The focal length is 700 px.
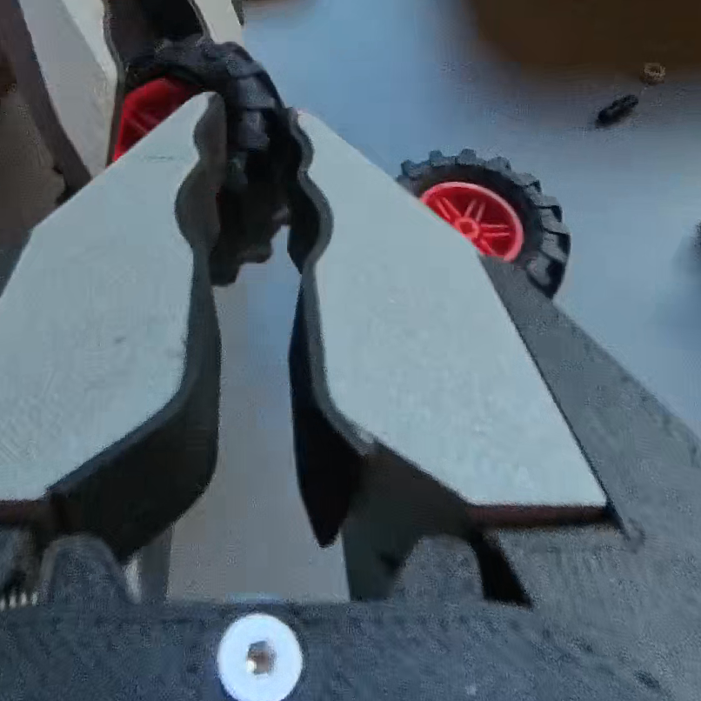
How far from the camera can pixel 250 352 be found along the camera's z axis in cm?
20.5

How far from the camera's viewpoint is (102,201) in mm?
97

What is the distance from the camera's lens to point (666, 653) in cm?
6.5

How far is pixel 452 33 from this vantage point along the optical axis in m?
0.274

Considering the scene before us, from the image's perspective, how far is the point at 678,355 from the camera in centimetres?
21.9

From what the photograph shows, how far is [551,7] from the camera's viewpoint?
287 millimetres
